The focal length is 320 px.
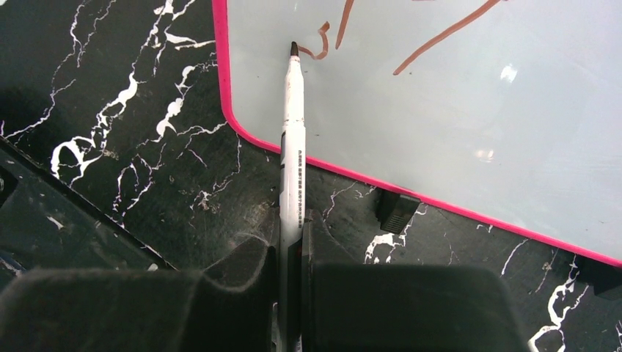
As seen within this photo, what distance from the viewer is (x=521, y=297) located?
224 millimetres

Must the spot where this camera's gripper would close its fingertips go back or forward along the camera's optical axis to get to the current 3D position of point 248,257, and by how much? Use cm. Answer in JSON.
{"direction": "back", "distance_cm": 6.4}

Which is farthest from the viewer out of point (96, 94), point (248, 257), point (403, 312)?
point (96, 94)

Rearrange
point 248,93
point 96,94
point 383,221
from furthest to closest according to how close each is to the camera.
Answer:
point 96,94
point 383,221
point 248,93

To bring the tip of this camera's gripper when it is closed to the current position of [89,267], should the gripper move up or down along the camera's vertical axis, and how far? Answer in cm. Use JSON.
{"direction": "down", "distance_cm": 4.6}

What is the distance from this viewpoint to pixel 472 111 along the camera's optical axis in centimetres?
13.7

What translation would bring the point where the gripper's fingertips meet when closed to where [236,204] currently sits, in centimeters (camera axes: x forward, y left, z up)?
(7.2, 4.4, 0.0)

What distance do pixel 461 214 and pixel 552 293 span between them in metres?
0.100

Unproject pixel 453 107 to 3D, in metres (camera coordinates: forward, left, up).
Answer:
(0.138, -0.062, 0.031)

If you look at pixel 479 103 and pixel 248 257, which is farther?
pixel 479 103

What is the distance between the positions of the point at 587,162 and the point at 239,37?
164 mm

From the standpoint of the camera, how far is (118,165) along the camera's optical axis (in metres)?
0.220

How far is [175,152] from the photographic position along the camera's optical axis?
21.9 cm

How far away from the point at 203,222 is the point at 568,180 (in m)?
0.214

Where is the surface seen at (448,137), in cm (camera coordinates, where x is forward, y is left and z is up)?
(15.2, -6.5, 2.0)

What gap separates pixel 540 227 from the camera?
187mm

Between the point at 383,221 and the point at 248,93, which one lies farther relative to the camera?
the point at 383,221

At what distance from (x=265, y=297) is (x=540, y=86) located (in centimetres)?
12.6

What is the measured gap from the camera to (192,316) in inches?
1.32

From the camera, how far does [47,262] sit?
8.87 inches

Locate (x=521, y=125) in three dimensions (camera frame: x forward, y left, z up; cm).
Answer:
(13.5, -9.0, 2.3)

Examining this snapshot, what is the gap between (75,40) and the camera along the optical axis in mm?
215

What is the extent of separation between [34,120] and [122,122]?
0.061m

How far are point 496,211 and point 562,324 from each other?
4.59 inches

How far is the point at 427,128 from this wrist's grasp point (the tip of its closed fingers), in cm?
7.6

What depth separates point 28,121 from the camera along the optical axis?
0.718 feet

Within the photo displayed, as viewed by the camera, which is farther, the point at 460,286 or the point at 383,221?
the point at 383,221
